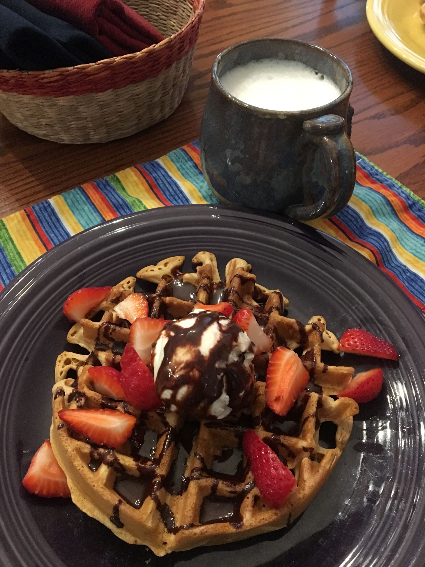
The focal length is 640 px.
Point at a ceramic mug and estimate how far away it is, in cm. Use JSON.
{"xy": [280, 140], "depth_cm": 39.9}
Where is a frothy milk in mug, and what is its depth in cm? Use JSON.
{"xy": [280, 85], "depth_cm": 43.8}
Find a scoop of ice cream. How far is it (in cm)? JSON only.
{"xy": [203, 366], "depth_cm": 32.6}
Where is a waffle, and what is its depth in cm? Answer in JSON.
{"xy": [202, 453], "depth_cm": 34.2}
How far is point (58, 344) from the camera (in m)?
0.387
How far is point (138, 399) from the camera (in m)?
0.348
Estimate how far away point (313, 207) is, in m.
0.419
